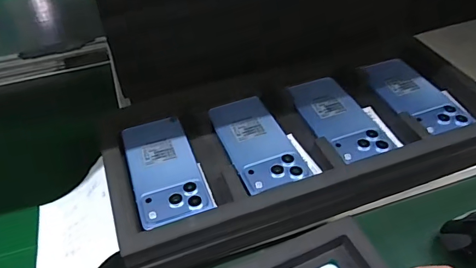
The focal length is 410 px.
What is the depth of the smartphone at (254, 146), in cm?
49.0
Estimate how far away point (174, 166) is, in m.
0.473
